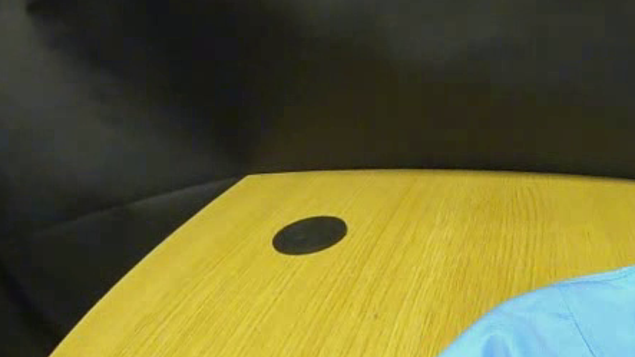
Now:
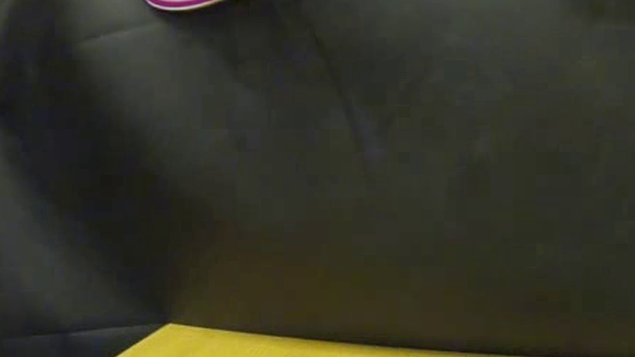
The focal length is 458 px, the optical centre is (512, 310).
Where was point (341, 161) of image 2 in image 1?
[496, 6]
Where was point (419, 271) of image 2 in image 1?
[557, 103]
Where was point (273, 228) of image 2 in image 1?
[414, 61]
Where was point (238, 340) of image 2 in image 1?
[352, 173]
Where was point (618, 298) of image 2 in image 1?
out of view
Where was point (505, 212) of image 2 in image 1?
out of view
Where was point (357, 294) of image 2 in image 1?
[494, 122]
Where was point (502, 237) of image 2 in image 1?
[632, 80]
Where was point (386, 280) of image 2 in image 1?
[524, 109]
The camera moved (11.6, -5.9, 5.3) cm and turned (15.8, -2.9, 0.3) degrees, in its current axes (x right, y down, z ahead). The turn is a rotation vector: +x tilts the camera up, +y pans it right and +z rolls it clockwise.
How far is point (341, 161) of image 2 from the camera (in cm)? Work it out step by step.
Same point in image 1: (496, 6)
Lens distortion: too large to triangulate
Depth by eye ≈ 27.5 cm
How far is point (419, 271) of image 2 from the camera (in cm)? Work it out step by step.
Same point in image 1: (557, 103)
Lens distortion: too large to triangulate
Depth by eye ≈ 30.8 cm
